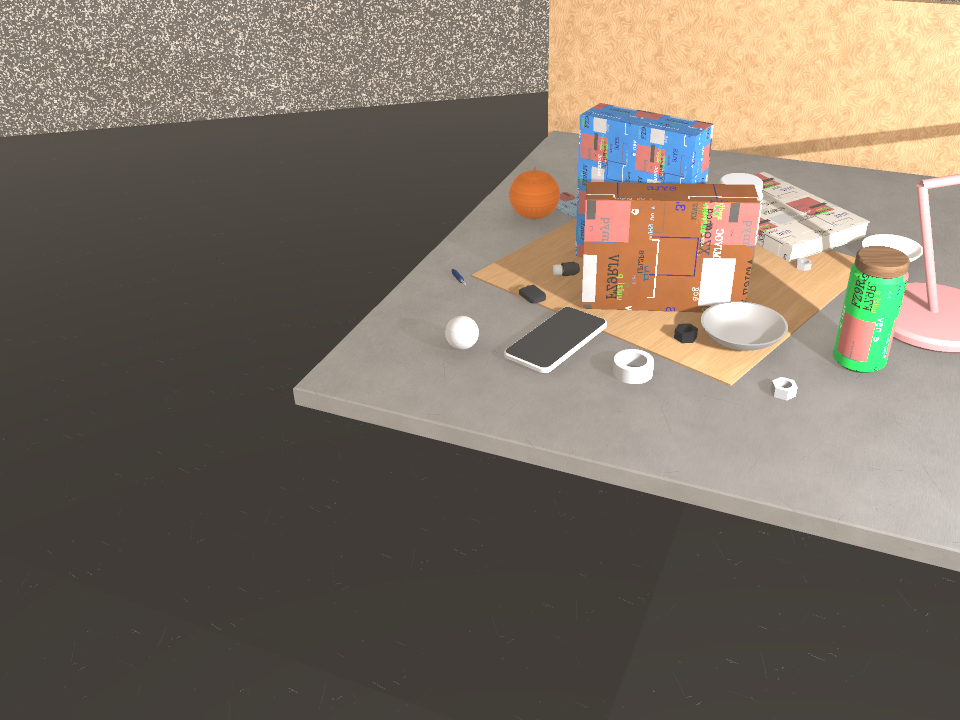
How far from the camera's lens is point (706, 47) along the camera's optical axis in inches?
65.21

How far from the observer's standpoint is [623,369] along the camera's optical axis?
1.124 metres

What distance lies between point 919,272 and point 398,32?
345.1 cm

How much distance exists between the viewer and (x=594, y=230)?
1208 millimetres

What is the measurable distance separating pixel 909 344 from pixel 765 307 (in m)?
0.180

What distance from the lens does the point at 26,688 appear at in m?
1.767

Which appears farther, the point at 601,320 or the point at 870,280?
the point at 601,320

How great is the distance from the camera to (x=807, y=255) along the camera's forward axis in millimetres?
1382

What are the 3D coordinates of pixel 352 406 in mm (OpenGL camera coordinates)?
(-152, -55, -1119)

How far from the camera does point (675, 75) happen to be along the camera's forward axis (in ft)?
5.589

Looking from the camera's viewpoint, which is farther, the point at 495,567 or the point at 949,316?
the point at 495,567

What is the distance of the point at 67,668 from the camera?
1.802 m

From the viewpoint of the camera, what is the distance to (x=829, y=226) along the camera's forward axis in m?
1.403

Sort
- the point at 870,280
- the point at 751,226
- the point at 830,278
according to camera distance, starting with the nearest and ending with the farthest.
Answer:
1. the point at 870,280
2. the point at 751,226
3. the point at 830,278

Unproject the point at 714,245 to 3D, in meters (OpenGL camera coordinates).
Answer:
(0.300, 0.146, -1.201)

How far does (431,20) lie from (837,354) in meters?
3.609

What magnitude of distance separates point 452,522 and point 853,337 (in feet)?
3.878

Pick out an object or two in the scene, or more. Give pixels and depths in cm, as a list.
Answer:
- ball (461, 332): 117.6 cm
